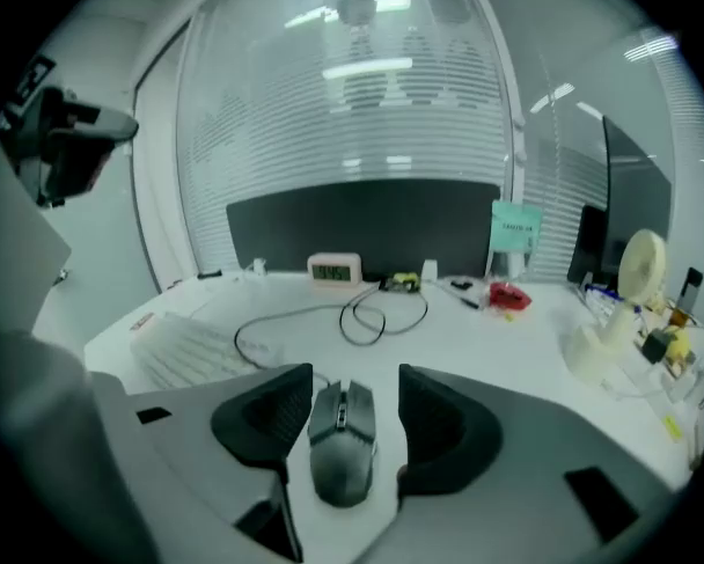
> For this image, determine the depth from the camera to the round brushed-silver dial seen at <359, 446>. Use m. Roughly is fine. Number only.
not visible
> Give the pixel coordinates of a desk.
<489, 327>
